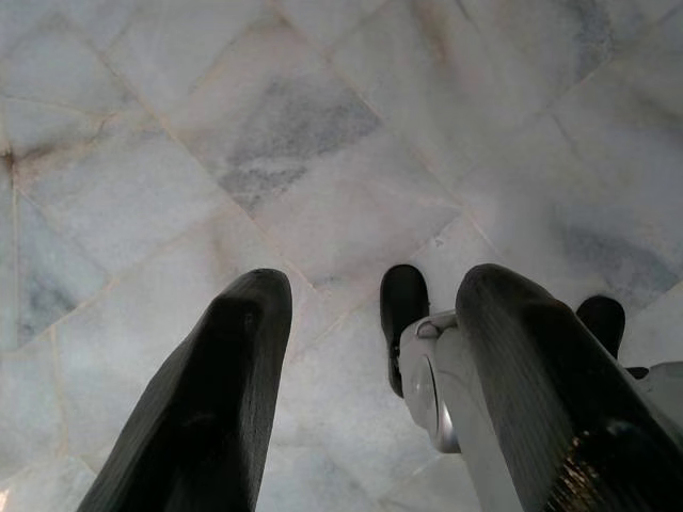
### Report the point-to-point distance between the surface at x=374, y=80 and the surface at x=556, y=42. Measure in centimeters. Number only.
28.0

### Which is farther from the spot the photo was taken from, the surface at x=444, y=411 or the surface at x=379, y=420?
surface at x=379, y=420

### Let me know the depth of the surface at x=612, y=219. Measure in centimeters. Number only.
64.8

### Measure the surface at x=612, y=219 to the surface at x=45, y=45, straight line. Measure in centimeters. Number only.
93.1

### For this image, determine the depth of the surface at x=583, y=296. Measure in centimeters. Number only.
65.2

### From this vantage point, how far off is the surface at x=556, y=42, in centimeters? Number only.
64.9

### Report the depth value at the surface at x=45, y=45. Measure in centimeters. Number only.
69.2

